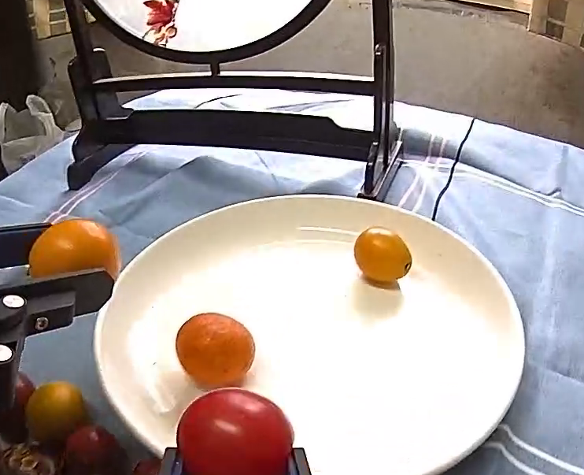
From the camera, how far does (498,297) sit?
0.948 feet

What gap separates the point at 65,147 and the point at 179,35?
0.26 metres

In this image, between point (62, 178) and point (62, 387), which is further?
point (62, 178)

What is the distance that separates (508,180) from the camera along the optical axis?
49.0 centimetres

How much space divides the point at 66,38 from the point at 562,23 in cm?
145.2

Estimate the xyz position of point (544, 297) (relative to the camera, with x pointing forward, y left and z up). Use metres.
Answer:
(0.332, -0.193, -0.036)

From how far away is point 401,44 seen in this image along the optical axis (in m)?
1.05

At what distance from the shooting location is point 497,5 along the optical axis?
2.963 feet

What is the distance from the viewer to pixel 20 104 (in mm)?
1438

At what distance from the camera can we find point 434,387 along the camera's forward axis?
261mm

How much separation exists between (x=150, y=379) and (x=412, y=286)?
189mm

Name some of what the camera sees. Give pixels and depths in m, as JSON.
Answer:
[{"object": "dimpled mandarin", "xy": [216, 346], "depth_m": 0.249}, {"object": "small yellow-orange kumquat", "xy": [382, 254], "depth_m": 0.327}, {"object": "round white ceramic plate", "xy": [430, 434], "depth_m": 0.228}, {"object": "round red tomato", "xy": [234, 443], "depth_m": 0.104}]

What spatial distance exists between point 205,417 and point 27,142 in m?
1.33

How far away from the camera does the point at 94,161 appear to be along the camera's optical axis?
557 millimetres

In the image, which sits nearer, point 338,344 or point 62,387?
point 62,387

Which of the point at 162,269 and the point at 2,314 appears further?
the point at 162,269

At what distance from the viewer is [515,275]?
0.36m

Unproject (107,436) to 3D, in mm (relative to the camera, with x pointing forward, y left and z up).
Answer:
(223, 96, -101)
